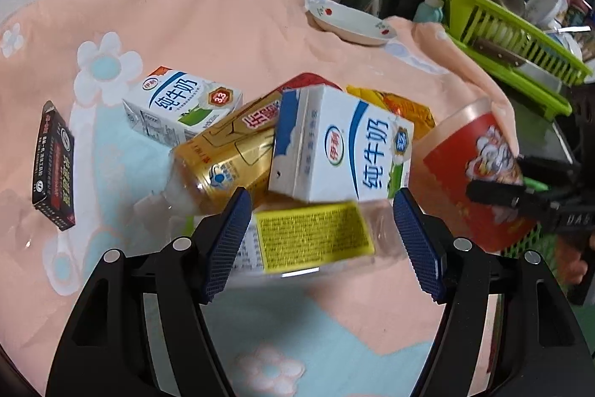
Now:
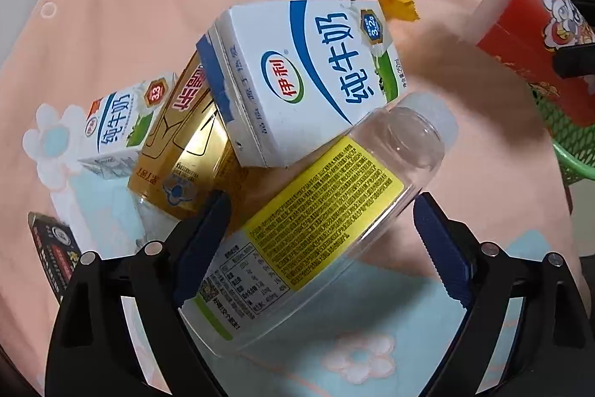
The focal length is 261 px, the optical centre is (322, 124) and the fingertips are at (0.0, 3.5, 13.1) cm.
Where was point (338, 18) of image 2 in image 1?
[382, 125]
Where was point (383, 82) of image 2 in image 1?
[391, 183]
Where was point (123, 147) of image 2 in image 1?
[174, 118]
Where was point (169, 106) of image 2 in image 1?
[240, 117]
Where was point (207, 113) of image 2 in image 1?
[268, 139]
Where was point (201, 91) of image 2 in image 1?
[270, 123]
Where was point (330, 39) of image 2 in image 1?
[371, 137]
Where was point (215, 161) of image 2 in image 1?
[256, 174]
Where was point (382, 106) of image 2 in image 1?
[382, 199]
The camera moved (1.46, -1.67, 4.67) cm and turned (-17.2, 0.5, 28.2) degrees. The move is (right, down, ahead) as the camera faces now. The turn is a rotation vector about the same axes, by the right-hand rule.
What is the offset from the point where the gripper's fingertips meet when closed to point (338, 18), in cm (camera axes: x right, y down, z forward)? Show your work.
In image 1: (382, 125)
Lens distortion: small
With the camera's turn undone = (382, 125) rotated by (17.2, -0.5, -28.2) degrees = (356, 17)
Parallax in x = 356 - 338 = 18 px
Pixels from centre = 356 - 322 = 34 px
Depth = (focal length × move right - pixels from centre × move ahead) / parallax = (261 × 1.46 - 34 × 4.67) / 18 = (381.06 - 158.78) / 18 = 222.28 / 18 = 12.3 cm
Right of the camera ≈ 0.8 cm
Down from the camera ≈ -5.3 cm
From the fingertips = (right, down, depth) - fingertips = (0.8, -5.3, 12.3) - (0.0, 3.5, 13.1) = (0.8, -8.8, -0.8) cm
Is that point where the fingertips would close? no
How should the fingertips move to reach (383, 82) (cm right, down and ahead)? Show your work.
In image 1: (391, 183)
Lens distortion: too large to triangulate
Depth by eye ≈ 12.8 cm
Right of the camera ≈ 3.1 cm
Down from the camera ≈ -2.2 cm
From the fingertips = (right, down, depth) - fingertips = (3.1, -2.2, 12.8) - (0.0, 3.5, 13.1) = (3.1, -5.7, -0.3) cm
Is that point where the fingertips would close? no
